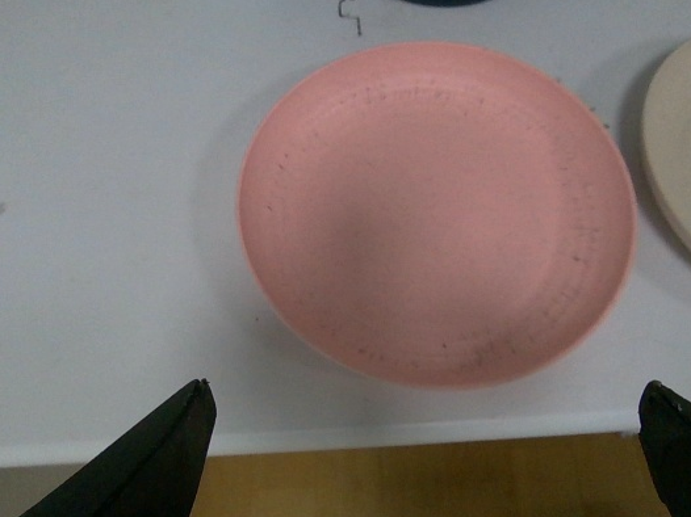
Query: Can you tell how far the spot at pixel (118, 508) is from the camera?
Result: around 70 mm
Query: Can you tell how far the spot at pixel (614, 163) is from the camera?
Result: around 304 mm
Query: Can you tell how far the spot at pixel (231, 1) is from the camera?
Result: around 411 mm
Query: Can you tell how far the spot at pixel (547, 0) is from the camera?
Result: around 397 mm
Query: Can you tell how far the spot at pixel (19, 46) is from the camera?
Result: around 401 mm
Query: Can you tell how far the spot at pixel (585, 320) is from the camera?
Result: around 272 mm
